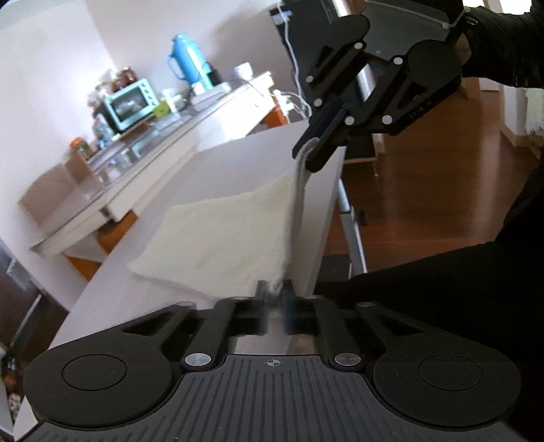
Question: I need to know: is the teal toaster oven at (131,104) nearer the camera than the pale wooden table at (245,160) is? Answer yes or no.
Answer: no

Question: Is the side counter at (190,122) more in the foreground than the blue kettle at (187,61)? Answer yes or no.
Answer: yes

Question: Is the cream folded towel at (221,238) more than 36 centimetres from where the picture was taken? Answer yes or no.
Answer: no

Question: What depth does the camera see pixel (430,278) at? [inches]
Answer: 11.4 inches

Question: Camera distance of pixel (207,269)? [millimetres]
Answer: 252 millimetres

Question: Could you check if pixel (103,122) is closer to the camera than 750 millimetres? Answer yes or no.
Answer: no

